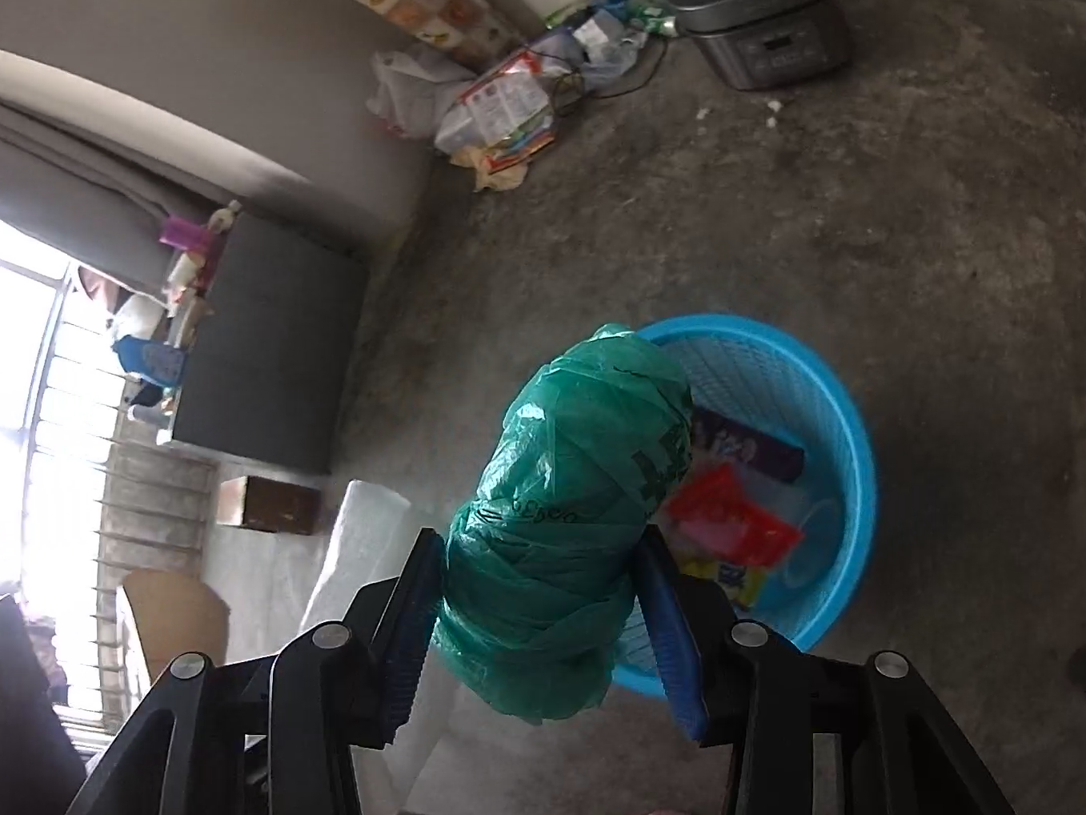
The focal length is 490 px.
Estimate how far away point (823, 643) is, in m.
0.38
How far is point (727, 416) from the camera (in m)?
0.43
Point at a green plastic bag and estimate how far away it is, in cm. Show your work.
Position in the image: (575, 520)
Endpoints: (476, 488), (634, 545)
Apparent size = √((634 - 476)² + (545 - 488)²) = 168 px
Physical size ≈ 3.8 cm
Distance from the camera = focal length · physical size / apparent size = 490 · 3.8 / 168 = 11.1 cm
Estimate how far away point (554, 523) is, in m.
0.10
